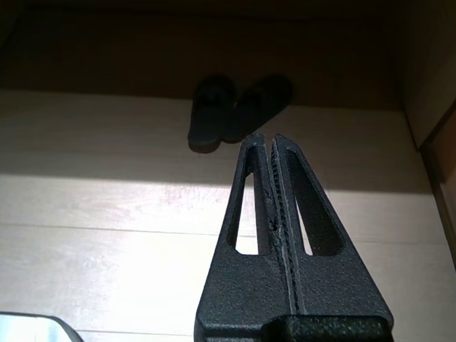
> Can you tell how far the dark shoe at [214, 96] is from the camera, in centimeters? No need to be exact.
92 cm
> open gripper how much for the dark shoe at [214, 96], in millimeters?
101 mm
